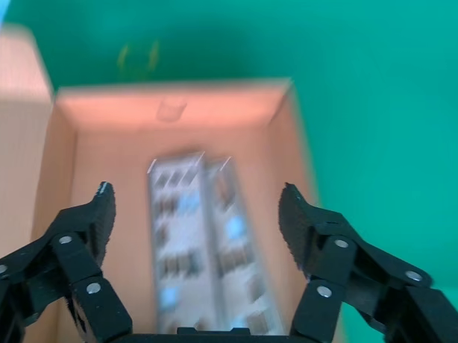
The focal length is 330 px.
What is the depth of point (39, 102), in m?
0.230
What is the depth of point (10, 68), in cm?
22.1
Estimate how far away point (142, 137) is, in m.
0.278
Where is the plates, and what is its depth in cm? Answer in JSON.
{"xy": [174, 238], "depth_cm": 24.4}
